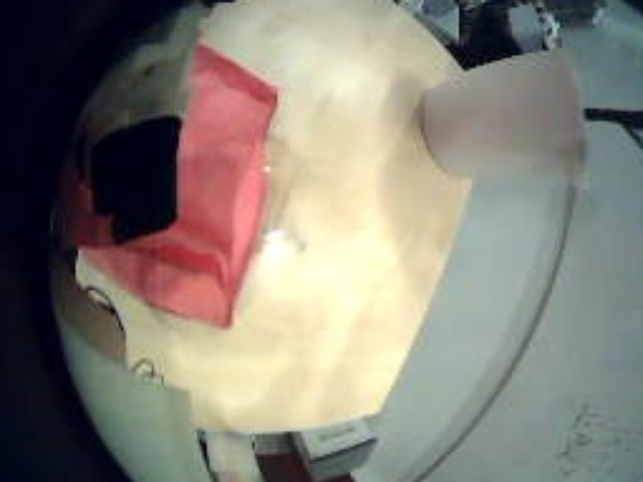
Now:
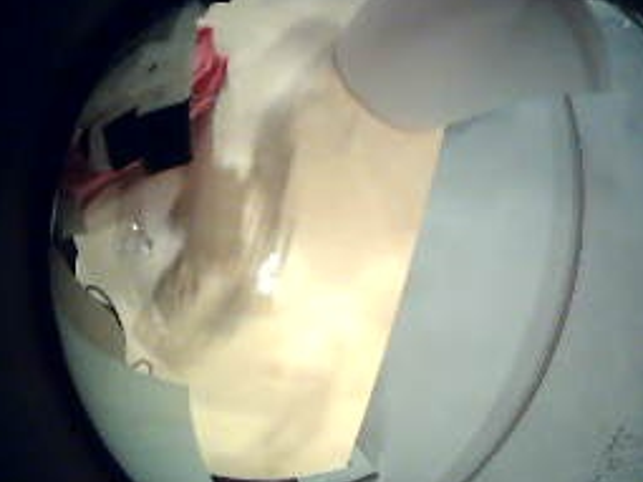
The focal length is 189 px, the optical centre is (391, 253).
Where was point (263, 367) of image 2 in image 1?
[364, 322]
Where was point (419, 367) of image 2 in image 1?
[422, 341]
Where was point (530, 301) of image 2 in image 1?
[517, 295]
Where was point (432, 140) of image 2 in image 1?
[468, 183]
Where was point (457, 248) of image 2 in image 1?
[463, 246]
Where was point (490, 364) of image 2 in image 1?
[481, 342]
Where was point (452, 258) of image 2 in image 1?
[458, 254]
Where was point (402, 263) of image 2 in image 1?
[442, 262]
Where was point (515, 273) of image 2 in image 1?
[508, 272]
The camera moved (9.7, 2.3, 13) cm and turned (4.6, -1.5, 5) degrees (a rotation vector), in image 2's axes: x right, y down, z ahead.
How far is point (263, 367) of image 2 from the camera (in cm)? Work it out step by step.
Match in image 1: (364, 322)
Lens distortion: too large to triangulate
Estimated depth ≈ 14.0 cm
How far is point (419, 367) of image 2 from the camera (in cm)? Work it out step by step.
Match in image 1: (422, 341)
Lens distortion: too large to triangulate
Estimated depth ≈ 66.6 cm
